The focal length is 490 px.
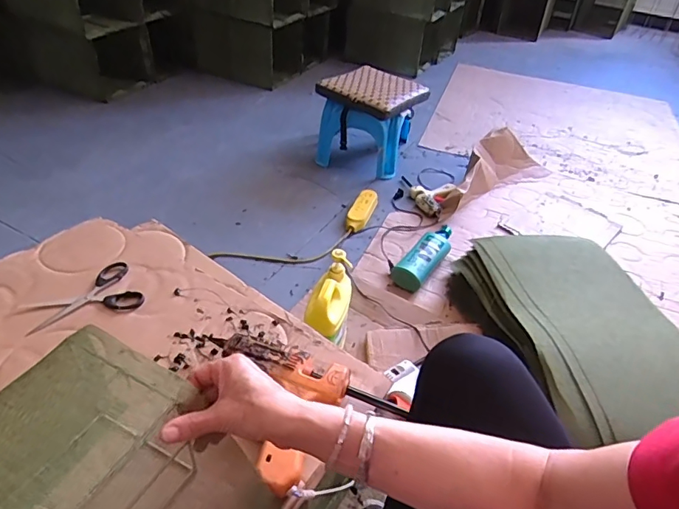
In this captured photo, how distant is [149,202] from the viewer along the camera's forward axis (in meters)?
1.37

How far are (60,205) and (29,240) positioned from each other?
13.0 cm

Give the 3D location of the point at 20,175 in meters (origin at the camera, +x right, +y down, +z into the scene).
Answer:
(-0.926, -0.228, 1.444)

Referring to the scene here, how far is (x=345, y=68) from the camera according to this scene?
2472 mm

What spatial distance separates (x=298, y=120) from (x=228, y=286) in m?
1.35

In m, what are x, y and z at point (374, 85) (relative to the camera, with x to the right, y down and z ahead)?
(0.114, -0.546, 1.575)

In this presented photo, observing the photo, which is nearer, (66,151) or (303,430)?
(303,430)

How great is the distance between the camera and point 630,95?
239.1 centimetres

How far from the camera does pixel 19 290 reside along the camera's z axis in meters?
0.69

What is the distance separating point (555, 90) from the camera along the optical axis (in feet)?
7.91

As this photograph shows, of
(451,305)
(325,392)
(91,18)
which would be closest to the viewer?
(325,392)

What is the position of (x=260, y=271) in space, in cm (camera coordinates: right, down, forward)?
(-20.1, 4.3, 125.8)

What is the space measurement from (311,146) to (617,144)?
1262 millimetres

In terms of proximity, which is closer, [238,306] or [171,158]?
[238,306]

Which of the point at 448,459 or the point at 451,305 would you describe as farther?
the point at 451,305

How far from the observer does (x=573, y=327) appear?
956 mm

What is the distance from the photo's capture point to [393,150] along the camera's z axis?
1686 mm

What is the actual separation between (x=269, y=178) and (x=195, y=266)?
91.3 centimetres

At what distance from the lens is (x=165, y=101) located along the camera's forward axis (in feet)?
6.64

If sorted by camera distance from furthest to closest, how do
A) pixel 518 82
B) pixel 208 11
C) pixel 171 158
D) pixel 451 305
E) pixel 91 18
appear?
pixel 518 82 → pixel 208 11 → pixel 91 18 → pixel 171 158 → pixel 451 305

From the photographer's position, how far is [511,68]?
2.56 metres

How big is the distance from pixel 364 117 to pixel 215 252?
2.034 feet

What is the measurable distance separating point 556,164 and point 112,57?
1.78 m
